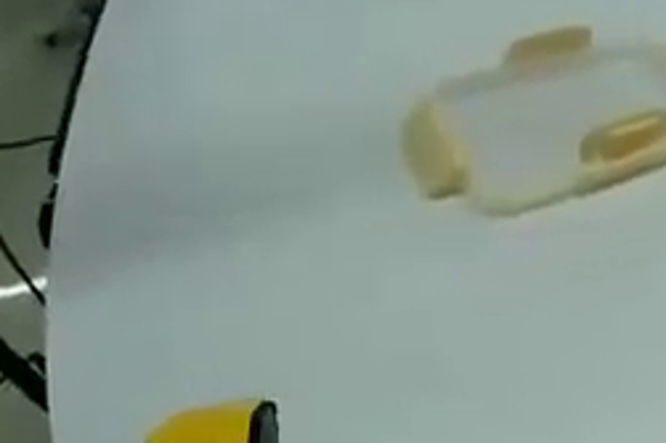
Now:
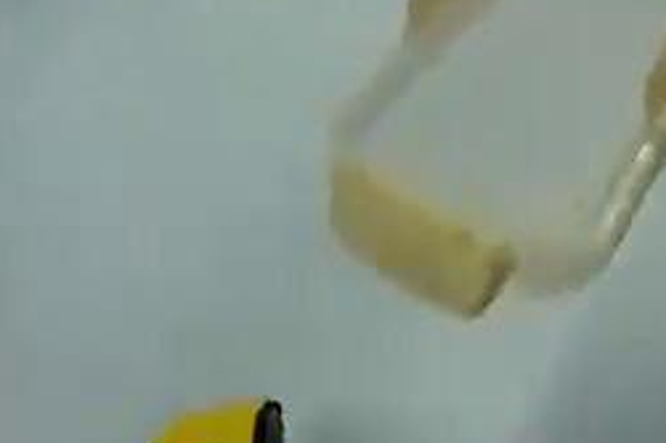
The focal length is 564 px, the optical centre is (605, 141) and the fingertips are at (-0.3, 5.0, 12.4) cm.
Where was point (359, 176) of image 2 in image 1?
[425, 110]
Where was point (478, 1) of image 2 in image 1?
[558, 69]
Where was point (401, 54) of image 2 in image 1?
[496, 72]
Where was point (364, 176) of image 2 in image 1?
[428, 112]
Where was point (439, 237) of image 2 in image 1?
[440, 151]
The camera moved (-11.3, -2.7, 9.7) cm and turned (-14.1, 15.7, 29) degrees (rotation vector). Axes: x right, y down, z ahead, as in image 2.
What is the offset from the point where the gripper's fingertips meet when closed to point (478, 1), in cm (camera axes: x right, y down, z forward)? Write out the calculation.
Match in image 1: (558, 69)
Lens distortion: small
Without the rotation = (558, 69) rotated by (14.1, -15.7, -29) degrees = (321, -6)
Parallax in x = 321 − 478 = -157 px
Pixels from centre = 321 − 605 = -284 px
Depth = (focal length × move right − pixels from centre × move ahead) / parallax = (564 × (-11.3) − (-284) × 9.7) / (-157) = (-6373.2 − (-2754.8)) / (-157) = -3618.4 / (-157) = 23.0 cm
Right of the camera ≈ -5.4 cm
Down from the camera ≈ -6.0 cm
Offset = (right, down, depth) − fingertips = (-5.4, -6.0, 23.0) − (-0.3, 5.0, 12.4) = (-5.1, -11.0, 10.6) cm
Is that point where the fingertips would close? no
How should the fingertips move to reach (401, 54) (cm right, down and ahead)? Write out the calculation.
Match in image 1: (496, 72)
Lens distortion: small
Without the rotation = (496, 72) rotated by (14.1, -15.7, -29) degrees = (255, 30)
Parallax in x = 255 − 401 = -146 px
Pixels from centre = 255 − 605 = -350 px
Depth = (focal length × move right − pixels from centre × move ahead) / parallax = (564 × (-11.3) − (-350) × 9.7) / (-146) = (-6373.2 − (-3395)) / (-146) = -2978.2 / (-146) = 20.4 cm
Right of the camera ≈ -7.8 cm
Down from the camera ≈ -3.3 cm
Offset = (right, down, depth) − fingertips = (-7.8, -3.3, 20.4) − (-0.3, 5.0, 12.4) = (-7.5, -8.3, 8.0) cm
Is that point where the fingertips would close? no
